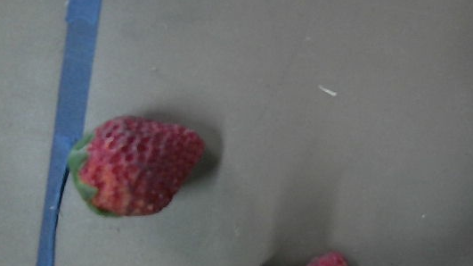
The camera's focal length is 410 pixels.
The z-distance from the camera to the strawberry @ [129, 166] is 12 cm.
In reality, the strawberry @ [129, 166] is 3 cm wide.
